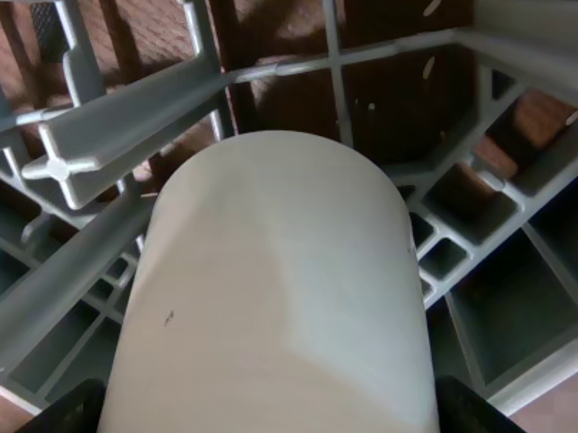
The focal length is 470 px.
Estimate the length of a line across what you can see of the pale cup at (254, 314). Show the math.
Real size ≈ 5.8 cm
Endpoints: (125, 314), (425, 314)
Size in pixels = 425 - 125 = 300 px
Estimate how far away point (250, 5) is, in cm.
13.5
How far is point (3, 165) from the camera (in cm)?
16.1
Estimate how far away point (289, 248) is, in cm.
8.3
